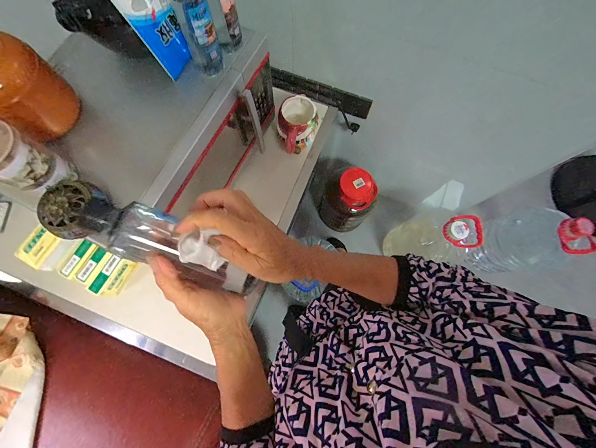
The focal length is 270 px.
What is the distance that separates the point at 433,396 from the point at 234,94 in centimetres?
57.4

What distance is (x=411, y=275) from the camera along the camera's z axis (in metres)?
0.326

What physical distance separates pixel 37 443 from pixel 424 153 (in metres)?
1.473

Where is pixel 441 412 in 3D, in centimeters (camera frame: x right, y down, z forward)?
(10.0, 13.1, 19.0)

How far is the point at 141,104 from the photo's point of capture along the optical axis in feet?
1.941

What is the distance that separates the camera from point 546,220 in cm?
99.9

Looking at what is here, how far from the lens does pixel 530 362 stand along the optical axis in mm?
192

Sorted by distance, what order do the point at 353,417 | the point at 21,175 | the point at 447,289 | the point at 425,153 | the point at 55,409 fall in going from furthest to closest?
the point at 425,153 → the point at 55,409 → the point at 21,175 → the point at 447,289 → the point at 353,417

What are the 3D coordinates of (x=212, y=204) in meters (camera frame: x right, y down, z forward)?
(-0.089, -0.021, 0.283)

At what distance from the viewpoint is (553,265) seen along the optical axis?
1058mm

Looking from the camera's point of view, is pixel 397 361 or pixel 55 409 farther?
pixel 55 409

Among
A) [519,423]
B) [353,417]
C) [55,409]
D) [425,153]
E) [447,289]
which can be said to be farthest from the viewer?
[425,153]

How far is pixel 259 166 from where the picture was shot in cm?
81.8

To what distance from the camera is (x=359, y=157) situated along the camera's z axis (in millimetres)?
1163

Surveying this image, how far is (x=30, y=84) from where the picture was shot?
1.337 feet

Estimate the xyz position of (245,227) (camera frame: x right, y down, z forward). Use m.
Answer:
(-0.049, 0.003, 0.258)

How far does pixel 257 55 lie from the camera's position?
0.556m

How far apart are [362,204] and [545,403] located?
886 millimetres

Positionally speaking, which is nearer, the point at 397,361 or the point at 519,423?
the point at 519,423

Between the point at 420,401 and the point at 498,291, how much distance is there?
162 mm

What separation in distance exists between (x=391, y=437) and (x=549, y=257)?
4.066 ft

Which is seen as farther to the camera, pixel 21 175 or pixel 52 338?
pixel 52 338

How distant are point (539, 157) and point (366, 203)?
22.76 inches
